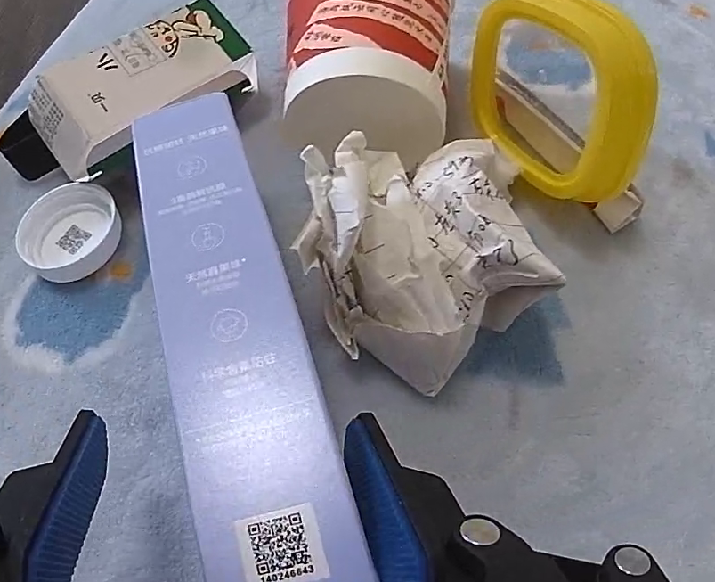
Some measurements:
the spot at pixel (537, 512) camera distance (inches): 5.4
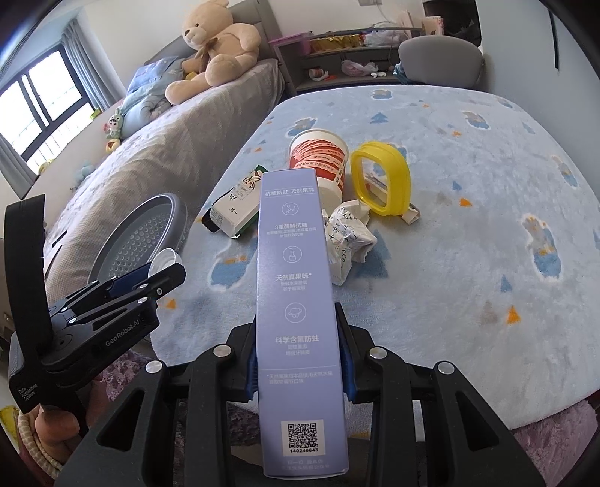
the spot at pixel (283, 226) camera distance (inches): 4.2
